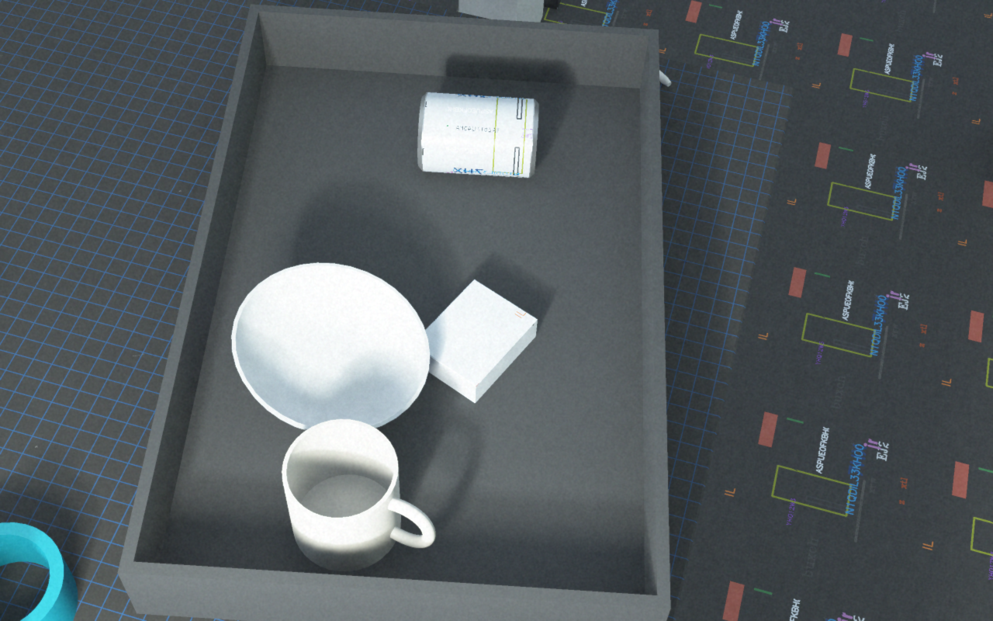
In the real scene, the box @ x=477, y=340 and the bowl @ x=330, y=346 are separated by 125 mm, point to point.
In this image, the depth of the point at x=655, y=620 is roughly 990 mm.
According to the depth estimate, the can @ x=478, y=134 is 1239 mm from the camera.
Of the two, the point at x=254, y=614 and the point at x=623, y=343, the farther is the point at x=623, y=343.
